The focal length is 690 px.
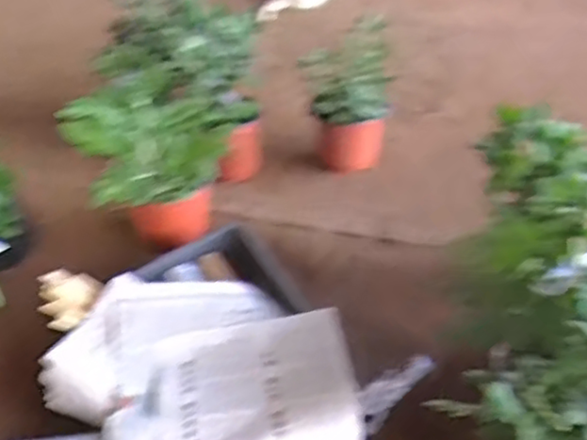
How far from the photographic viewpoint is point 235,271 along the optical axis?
113.7 cm

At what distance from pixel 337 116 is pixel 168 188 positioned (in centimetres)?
47.6

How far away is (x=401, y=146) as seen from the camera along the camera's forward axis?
1575 millimetres

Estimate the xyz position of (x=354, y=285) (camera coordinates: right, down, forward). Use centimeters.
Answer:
(10.6, 11.2, 118.5)

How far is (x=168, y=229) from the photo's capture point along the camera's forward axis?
1262mm

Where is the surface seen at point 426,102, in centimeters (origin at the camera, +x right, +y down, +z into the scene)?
(33.2, -29.4, 170.9)

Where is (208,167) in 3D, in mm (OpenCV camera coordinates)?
(-141, -88, 1137)

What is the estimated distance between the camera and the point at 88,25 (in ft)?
7.170

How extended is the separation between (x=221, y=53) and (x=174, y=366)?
2.306 ft

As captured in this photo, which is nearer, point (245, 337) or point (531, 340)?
point (531, 340)

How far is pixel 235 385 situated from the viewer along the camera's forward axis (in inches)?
38.58

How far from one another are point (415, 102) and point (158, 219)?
0.782m

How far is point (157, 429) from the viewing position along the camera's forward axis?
0.921 m

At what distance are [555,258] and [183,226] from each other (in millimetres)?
702

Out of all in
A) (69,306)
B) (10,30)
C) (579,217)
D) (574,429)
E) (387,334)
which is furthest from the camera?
(10,30)

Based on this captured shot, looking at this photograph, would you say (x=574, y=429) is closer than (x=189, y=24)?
Yes

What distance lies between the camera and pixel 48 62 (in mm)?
2130

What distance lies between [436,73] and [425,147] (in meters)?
0.217

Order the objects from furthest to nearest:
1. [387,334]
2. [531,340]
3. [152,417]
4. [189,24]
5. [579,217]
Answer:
[189,24] → [387,334] → [152,417] → [531,340] → [579,217]

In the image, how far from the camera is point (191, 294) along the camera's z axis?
3.548ft

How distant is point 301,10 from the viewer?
7.084 ft

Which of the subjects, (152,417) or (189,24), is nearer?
(152,417)

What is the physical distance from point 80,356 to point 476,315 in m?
0.568
